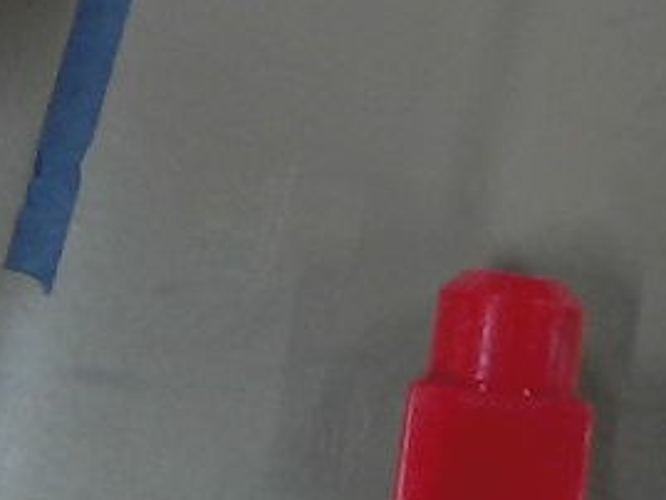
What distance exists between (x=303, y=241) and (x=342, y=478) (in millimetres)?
46

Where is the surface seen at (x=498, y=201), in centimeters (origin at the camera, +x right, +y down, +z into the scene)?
(3.2, -0.9, 22.3)

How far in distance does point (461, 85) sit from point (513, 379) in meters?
0.06

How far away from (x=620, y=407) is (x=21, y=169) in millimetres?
126

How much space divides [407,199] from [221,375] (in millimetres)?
49

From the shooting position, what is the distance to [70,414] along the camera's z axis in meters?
0.23

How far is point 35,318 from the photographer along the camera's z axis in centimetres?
23.3

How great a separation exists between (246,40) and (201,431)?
0.253 ft

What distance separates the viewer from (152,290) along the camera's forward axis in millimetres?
231

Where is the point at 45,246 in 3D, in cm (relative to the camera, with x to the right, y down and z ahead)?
(-5.6, -0.1, 23.4)

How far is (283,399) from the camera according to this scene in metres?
0.23

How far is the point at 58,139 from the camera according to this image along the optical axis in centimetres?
23.4

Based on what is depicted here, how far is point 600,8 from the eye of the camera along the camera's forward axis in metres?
0.22

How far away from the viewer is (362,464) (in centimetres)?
22.5

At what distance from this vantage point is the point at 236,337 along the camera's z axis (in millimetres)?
228

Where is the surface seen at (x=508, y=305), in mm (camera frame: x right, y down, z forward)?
(30, 10, 195)

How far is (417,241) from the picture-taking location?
0.23 meters

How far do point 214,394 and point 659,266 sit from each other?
90 millimetres
